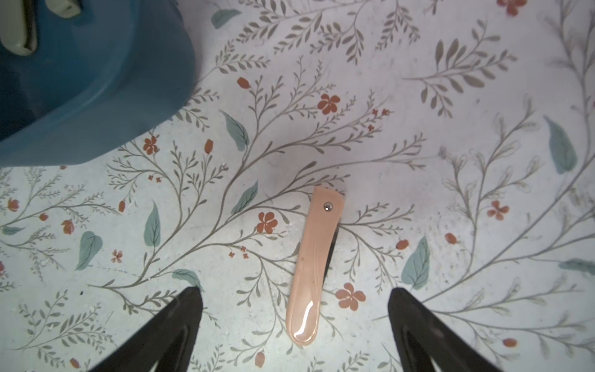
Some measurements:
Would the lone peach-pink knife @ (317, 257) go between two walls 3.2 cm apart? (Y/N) Y
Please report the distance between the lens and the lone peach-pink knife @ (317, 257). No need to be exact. Looks like 14 cm.
